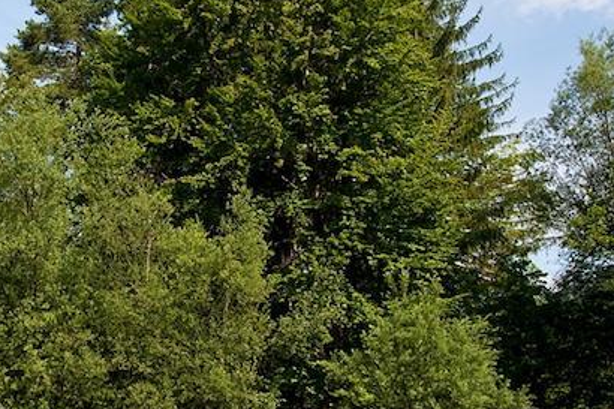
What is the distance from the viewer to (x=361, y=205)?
120ft

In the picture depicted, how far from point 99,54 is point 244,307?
1672 cm

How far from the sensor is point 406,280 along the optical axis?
1355 inches

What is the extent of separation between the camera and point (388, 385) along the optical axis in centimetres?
2973

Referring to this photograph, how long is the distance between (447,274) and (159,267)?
1240 centimetres

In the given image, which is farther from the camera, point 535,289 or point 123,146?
point 535,289

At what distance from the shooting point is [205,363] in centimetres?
2933

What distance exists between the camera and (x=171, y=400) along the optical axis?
28.5m

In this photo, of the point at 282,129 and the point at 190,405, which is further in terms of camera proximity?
the point at 282,129

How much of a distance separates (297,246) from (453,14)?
20.3m

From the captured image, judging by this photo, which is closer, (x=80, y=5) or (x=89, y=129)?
(x=89, y=129)

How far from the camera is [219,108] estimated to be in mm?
37203

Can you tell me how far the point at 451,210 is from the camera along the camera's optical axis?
38178 millimetres

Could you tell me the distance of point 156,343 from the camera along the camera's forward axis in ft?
94.9

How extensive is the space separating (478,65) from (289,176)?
56.4 ft

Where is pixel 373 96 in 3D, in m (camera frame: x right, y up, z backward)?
(2.38, 4.00, -38.81)

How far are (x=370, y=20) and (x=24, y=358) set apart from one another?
58.7ft

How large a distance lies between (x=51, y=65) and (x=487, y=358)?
31350 millimetres

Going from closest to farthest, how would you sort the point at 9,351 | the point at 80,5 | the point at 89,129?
the point at 9,351 < the point at 89,129 < the point at 80,5

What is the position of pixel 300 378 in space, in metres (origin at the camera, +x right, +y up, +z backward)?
(-0.26, -5.71, -33.90)

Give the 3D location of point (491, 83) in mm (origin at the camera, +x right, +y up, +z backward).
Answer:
(8825, 5914, -51979)

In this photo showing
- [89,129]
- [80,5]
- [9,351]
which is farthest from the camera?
[80,5]

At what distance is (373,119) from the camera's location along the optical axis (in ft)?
125
